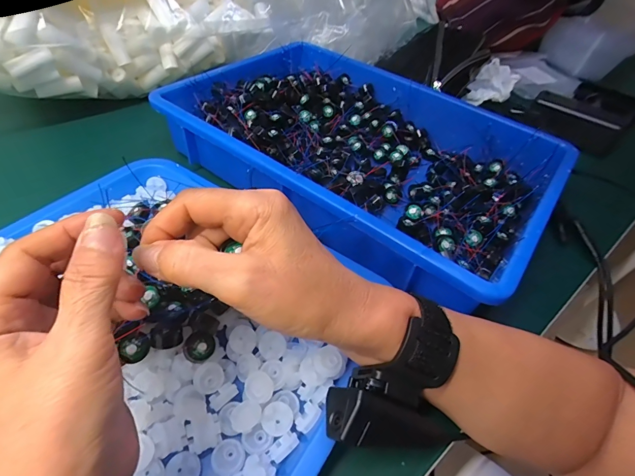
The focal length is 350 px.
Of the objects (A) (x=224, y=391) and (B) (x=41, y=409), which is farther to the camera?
(A) (x=224, y=391)

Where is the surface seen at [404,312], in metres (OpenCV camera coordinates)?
(0.051, 0.043, 0.205)

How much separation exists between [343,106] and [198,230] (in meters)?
0.376

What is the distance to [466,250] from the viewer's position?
34.6 cm

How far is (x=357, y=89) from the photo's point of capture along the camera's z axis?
51.4cm

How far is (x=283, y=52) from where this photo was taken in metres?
0.523

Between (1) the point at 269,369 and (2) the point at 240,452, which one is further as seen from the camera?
(1) the point at 269,369

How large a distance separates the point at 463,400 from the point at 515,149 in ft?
1.070

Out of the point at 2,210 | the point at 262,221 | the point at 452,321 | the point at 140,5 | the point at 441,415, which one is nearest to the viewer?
the point at 262,221

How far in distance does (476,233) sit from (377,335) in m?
0.212

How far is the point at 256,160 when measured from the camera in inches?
13.38

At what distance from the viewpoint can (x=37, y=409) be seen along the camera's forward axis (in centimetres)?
12.4

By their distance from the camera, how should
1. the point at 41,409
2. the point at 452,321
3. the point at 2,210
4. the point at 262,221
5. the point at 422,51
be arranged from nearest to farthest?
1. the point at 41,409
2. the point at 262,221
3. the point at 452,321
4. the point at 2,210
5. the point at 422,51

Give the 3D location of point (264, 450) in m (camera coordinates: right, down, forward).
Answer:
(-0.035, 0.139, 0.231)

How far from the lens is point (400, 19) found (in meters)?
0.567

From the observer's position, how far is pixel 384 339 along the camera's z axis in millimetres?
199

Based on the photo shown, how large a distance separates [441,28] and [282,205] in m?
0.535

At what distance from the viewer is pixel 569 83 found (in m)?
0.631

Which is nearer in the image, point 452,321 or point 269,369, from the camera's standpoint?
point 452,321

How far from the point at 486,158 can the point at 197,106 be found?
370mm

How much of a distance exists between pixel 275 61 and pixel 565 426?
534 millimetres

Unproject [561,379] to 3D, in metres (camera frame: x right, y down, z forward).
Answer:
(0.161, 0.093, 0.233)

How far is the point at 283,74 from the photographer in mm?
536
